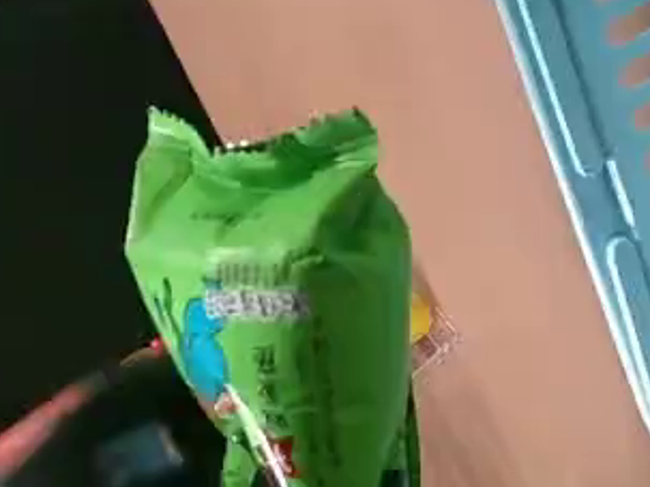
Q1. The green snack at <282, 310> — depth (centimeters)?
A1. approximately 11.7 cm

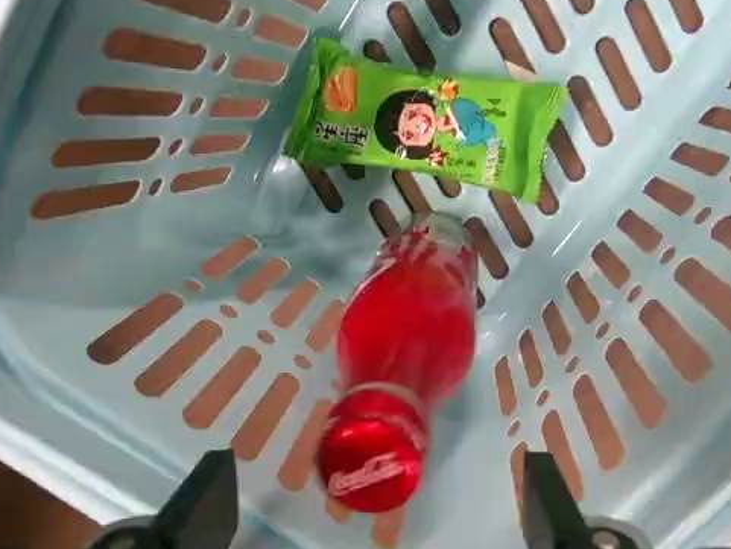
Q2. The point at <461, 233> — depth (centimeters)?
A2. approximately 28.7 cm

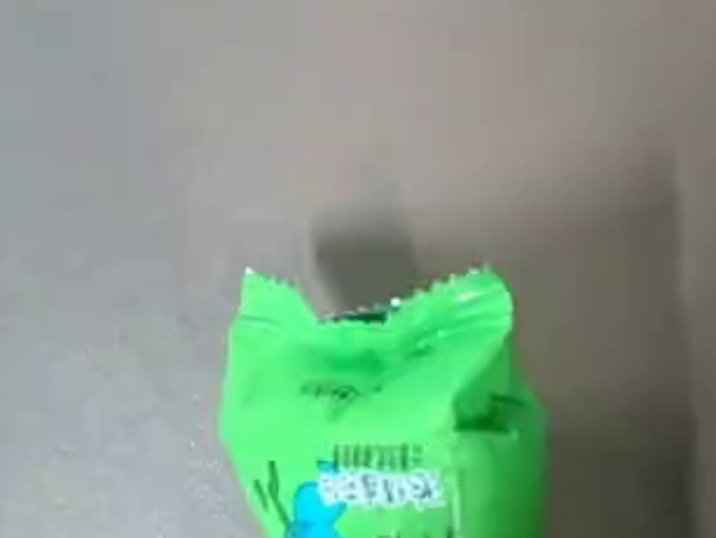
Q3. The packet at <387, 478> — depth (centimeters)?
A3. approximately 11.0 cm

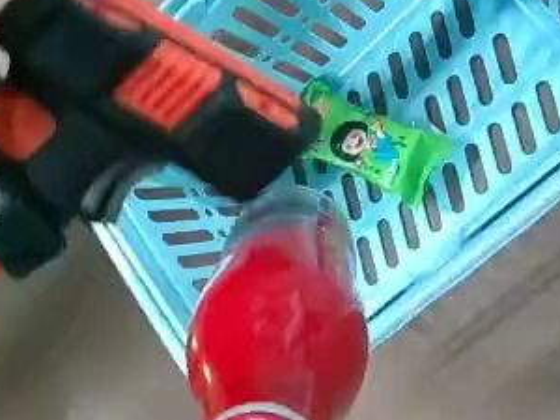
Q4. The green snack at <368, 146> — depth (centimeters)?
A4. approximately 52.0 cm

